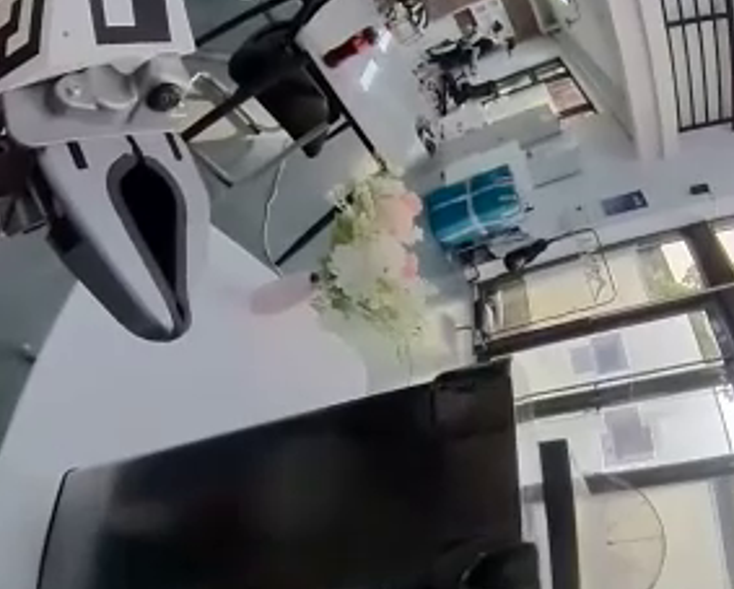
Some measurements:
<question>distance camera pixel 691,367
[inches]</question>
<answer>Approximately 103.7 inches.</answer>
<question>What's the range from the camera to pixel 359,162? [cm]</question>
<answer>Its depth is about 308.3 centimetres.</answer>
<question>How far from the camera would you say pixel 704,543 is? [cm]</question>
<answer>It's roughly 178.8 centimetres from the lens.</answer>
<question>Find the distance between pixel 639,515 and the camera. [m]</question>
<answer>About 2.177 metres.</answer>
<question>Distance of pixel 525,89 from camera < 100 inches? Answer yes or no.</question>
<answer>No</answer>
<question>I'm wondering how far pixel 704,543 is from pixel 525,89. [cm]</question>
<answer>Around 672.2 centimetres.</answer>
